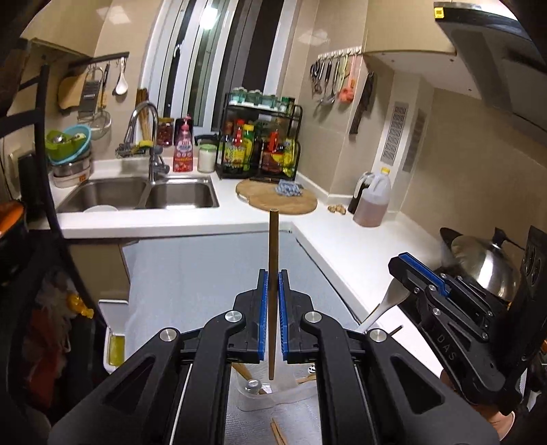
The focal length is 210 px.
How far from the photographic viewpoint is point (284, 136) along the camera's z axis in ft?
3.528

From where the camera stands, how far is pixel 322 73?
0.822 meters

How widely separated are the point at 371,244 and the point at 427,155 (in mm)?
526

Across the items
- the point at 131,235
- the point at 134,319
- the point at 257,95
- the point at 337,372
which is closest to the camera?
the point at 337,372

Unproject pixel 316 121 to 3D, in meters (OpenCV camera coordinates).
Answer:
(0.208, -0.491, 0.921)

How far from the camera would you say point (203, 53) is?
836 millimetres

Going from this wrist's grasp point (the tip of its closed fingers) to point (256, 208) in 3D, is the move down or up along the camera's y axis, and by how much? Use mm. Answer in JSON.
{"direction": "up", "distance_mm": 86}

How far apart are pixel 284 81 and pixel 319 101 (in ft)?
0.949

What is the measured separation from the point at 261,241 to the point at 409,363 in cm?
62.3

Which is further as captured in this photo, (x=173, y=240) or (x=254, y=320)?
(x=173, y=240)

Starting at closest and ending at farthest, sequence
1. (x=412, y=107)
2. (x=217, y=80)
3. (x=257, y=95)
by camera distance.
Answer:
(x=412, y=107) → (x=257, y=95) → (x=217, y=80)

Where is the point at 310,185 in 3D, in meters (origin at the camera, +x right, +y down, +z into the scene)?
(0.179, -0.177, 0.994)

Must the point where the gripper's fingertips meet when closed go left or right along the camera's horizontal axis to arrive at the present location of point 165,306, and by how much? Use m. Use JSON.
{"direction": "left", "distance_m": 0.234}

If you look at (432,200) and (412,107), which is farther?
(432,200)

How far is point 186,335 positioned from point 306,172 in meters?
1.031

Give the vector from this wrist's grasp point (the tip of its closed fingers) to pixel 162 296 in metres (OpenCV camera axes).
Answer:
(-0.252, 0.133, 0.276)

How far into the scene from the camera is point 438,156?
684mm

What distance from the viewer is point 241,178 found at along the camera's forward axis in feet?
3.366

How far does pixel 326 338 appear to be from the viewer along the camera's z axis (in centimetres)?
6.7

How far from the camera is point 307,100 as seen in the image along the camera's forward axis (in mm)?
972

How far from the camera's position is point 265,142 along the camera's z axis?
1.030 meters

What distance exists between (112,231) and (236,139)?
26.55 inches

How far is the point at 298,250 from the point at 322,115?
652 millimetres

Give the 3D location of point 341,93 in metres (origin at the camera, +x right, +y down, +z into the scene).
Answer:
(0.274, -0.520, 0.706)

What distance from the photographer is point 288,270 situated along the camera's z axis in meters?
0.565

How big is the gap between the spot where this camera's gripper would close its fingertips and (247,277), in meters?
0.409
